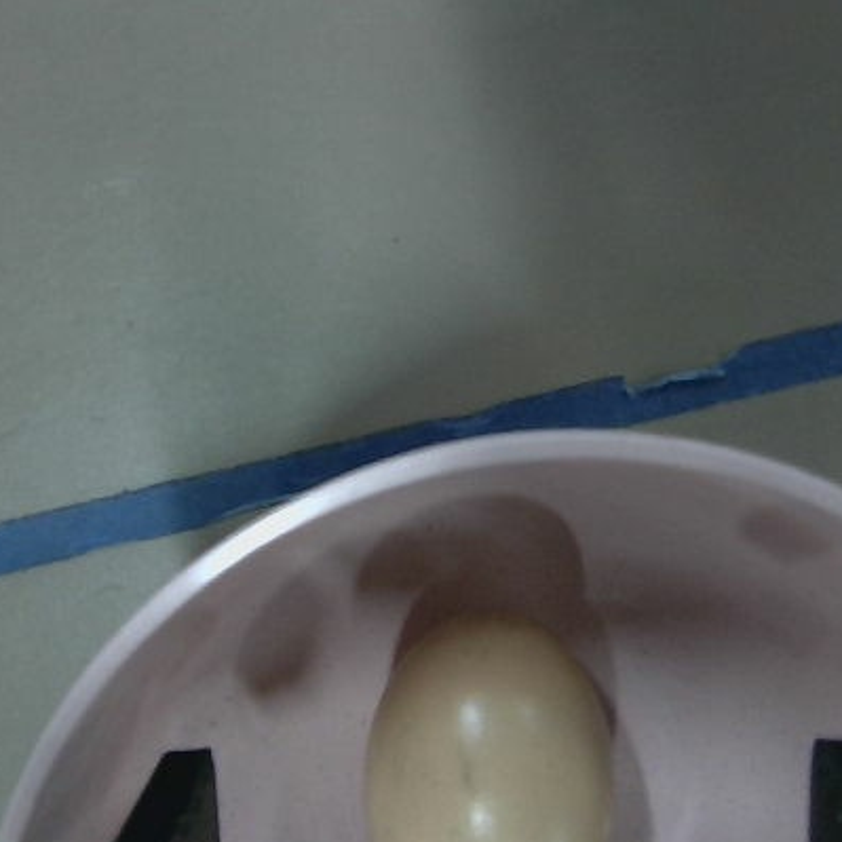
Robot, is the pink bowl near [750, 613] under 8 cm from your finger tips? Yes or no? yes
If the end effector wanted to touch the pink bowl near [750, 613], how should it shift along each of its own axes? 4.5 cm right, 2.2 cm up, 1.6 cm forward
